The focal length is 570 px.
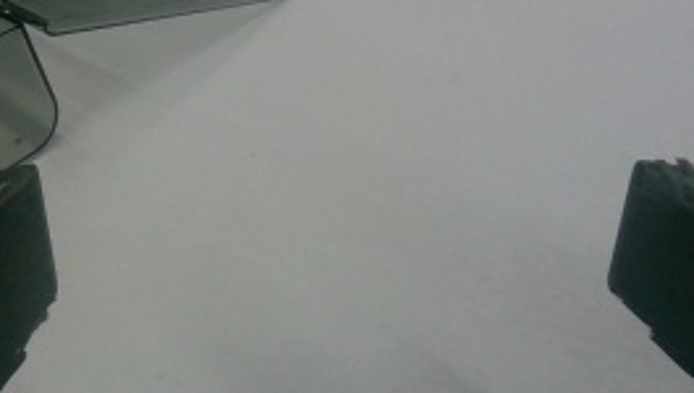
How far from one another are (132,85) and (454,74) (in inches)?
4.94

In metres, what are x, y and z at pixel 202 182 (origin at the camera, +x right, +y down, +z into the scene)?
(-0.046, -0.005, 0.178)

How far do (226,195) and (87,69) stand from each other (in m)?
0.106

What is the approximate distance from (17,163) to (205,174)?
0.229 feet

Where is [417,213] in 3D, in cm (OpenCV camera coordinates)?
(2.0, 0.5, 16.7)

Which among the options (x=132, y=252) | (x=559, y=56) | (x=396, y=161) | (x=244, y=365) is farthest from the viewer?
(x=559, y=56)

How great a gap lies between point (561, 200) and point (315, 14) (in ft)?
0.461

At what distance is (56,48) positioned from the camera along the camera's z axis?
0.245 metres

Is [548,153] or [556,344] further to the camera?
[548,153]

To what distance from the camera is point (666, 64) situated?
215 mm

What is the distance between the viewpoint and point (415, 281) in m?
0.150

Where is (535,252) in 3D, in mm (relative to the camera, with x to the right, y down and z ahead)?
(49, 15, 156)

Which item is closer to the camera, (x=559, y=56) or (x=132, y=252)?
(x=132, y=252)

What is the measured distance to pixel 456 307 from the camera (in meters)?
0.144

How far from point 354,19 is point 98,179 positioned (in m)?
0.131

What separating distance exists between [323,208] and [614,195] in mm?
83

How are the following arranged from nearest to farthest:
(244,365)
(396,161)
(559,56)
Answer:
(244,365) → (396,161) → (559,56)

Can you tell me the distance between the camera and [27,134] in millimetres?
186

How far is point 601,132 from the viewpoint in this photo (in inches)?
7.46

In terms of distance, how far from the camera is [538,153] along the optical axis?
0.184 metres

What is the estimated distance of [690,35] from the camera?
22.8 centimetres

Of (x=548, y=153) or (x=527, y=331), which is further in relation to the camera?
(x=548, y=153)

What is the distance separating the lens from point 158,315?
14.3 cm
